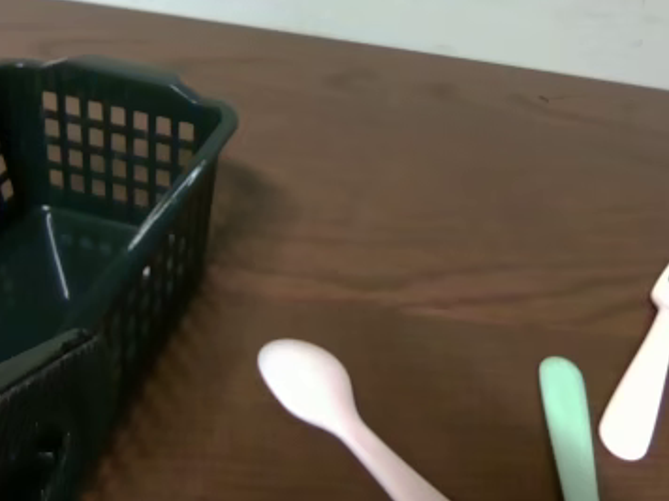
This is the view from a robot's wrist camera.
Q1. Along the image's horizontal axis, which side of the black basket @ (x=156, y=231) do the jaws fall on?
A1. right

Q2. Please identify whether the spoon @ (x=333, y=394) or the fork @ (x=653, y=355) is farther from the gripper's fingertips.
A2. fork

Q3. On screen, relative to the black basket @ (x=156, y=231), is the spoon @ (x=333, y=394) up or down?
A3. down

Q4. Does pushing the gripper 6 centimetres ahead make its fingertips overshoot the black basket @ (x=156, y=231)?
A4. Nope.

